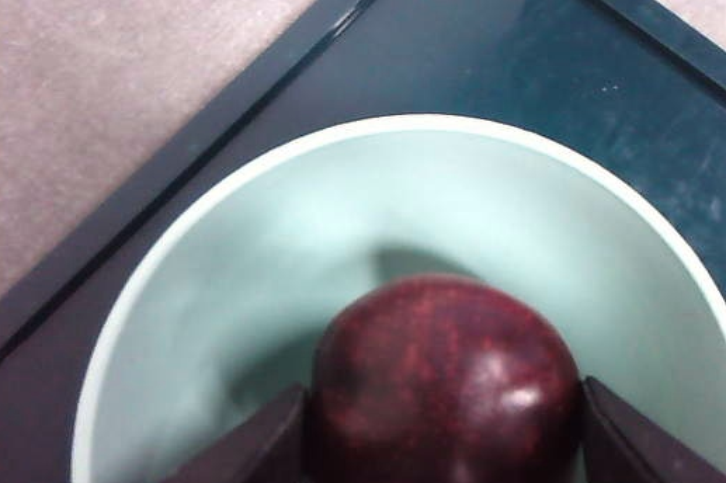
Question: Find the depth of the plum @ [443, 421]. Reply in plain English.
Answer: The z-distance from the camera to the plum @ [443, 421] is 10.7cm.

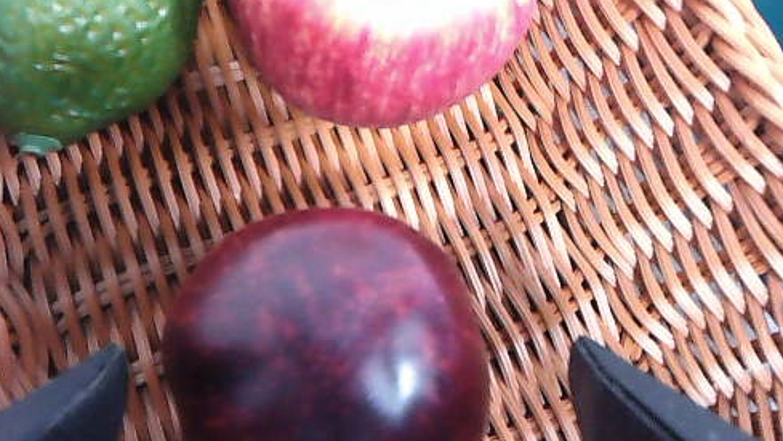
Question: Find the depth of the glossy dark maroon plum. Reply in plain English.
Answer: The z-distance from the camera to the glossy dark maroon plum is 11.0cm.

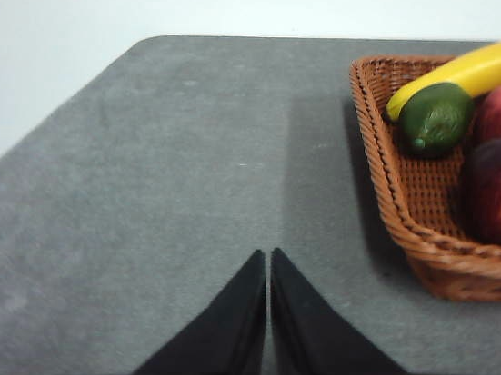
Question: Find the depth of the small dark green fruit @ [435, 118]. Reply in plain English.
Answer: The z-distance from the camera to the small dark green fruit @ [435, 118] is 33.7cm.

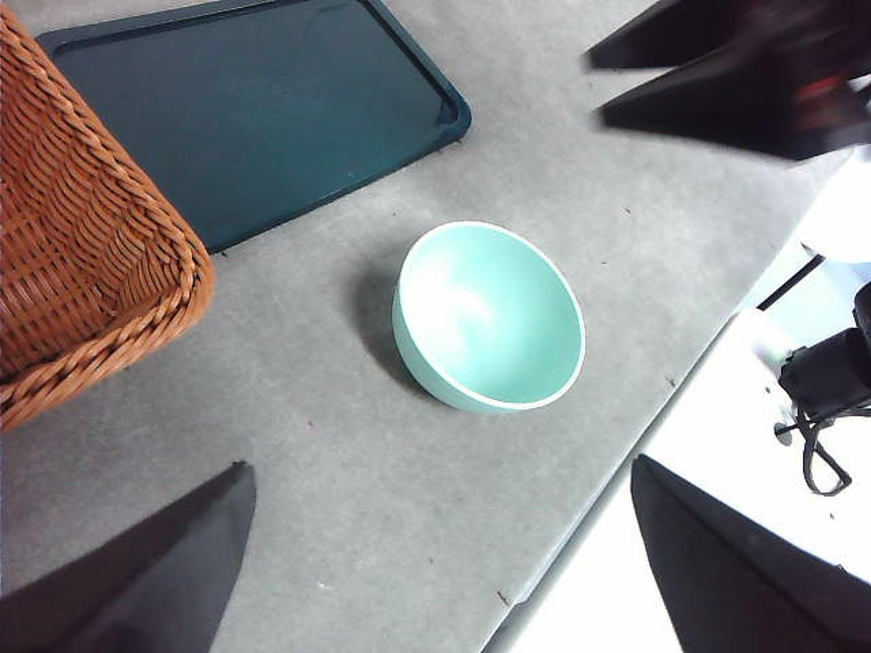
Question: Find the depth of the bowl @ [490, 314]. Reply in plain English.
Answer: The z-distance from the camera to the bowl is 42.5cm.

